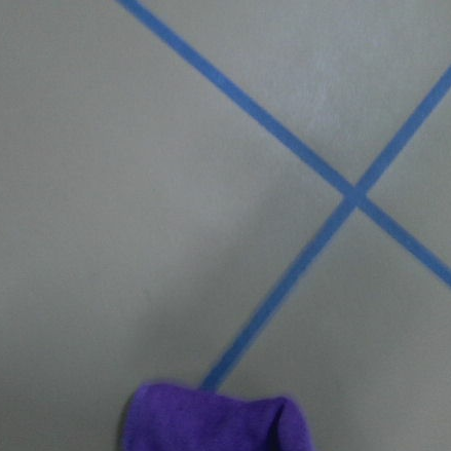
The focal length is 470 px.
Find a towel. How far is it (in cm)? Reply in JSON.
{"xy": [191, 441], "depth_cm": 27.5}
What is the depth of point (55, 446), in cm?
27.1
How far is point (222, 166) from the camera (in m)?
0.31
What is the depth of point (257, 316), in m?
0.30
